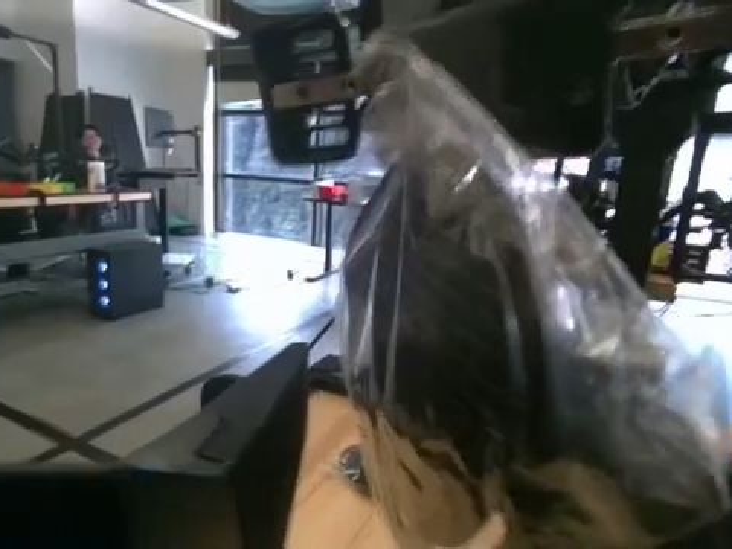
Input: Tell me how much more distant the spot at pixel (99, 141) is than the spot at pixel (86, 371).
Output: 108 centimetres
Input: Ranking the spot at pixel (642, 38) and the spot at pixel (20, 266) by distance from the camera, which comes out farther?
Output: the spot at pixel (20, 266)
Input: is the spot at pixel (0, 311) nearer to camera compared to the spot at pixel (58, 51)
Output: yes
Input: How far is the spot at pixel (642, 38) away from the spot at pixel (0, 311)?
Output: 437 centimetres
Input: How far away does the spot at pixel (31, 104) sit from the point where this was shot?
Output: 409 centimetres
